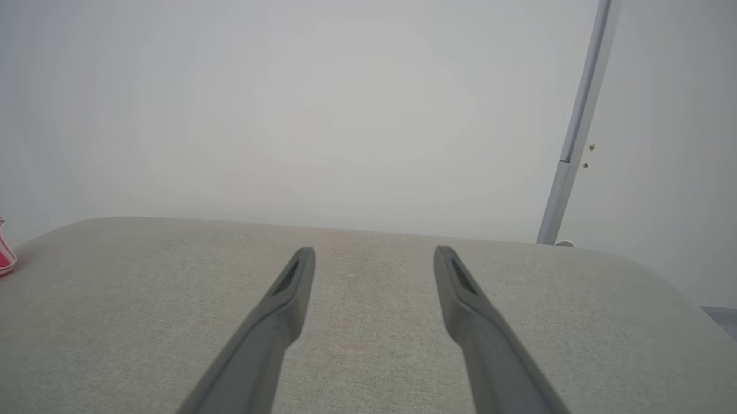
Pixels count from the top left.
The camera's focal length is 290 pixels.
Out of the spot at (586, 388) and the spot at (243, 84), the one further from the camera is the spot at (243, 84).
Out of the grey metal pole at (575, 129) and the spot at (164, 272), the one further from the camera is the grey metal pole at (575, 129).
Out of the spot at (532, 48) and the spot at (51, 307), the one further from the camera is the spot at (532, 48).
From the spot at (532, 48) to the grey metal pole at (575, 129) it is nineteen centimetres.
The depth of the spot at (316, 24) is fifty-three centimetres.
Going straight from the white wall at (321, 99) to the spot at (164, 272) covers forty centimetres.
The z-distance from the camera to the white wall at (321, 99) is fifty-eight centimetres.
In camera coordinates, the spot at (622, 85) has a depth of fifty-four centimetres.
